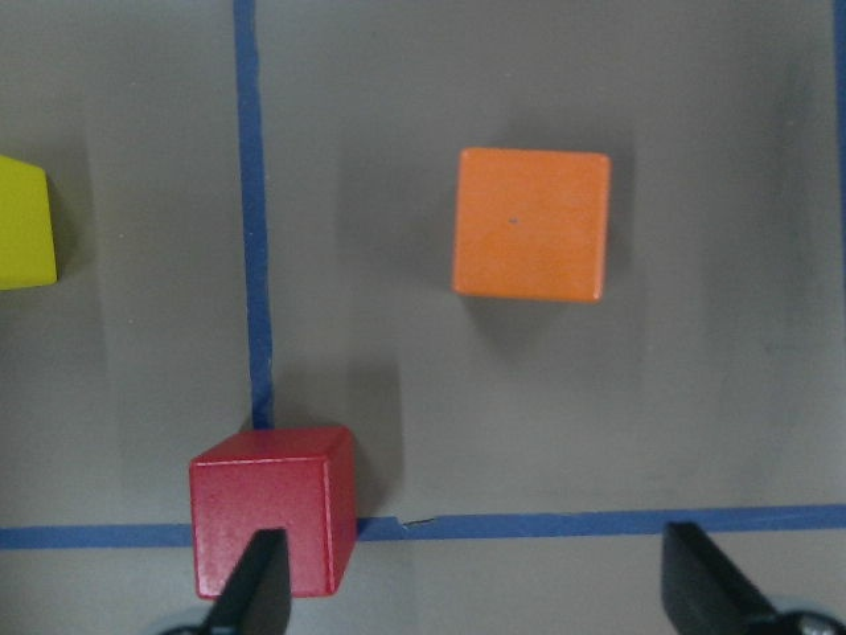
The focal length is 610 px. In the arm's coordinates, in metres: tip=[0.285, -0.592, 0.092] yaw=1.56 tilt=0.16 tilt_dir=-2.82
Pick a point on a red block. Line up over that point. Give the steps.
Red block: at (269, 479)
Going straight down, the gripper lands at: (468, 467)
Gap right in the image: about -0.069 m
Gap up in the image: about 0.006 m
Image right, in the arm's axes = (cos(yaw), sin(yaw)) = (cos(1.56), sin(1.56)) = (0.011, 1.000)
Image up, in the arm's axes = (-sin(yaw), cos(yaw)) = (-1.000, 0.011)
Move = gap right * image right + gap up * image up = -0.069 * (0.011, 1.000) + 0.006 * (-1.000, 0.011) = (-0.007, -0.069) m
New position = tip + move = (0.285, -0.592) + (-0.007, -0.069) = (0.278, -0.661) m
Length of the move = sqrt((-0.007)^2 + (-0.069)^2) = 0.069 m
Lined up to begin with (within 0.02 m)? 0.069 >= 0.02, so no
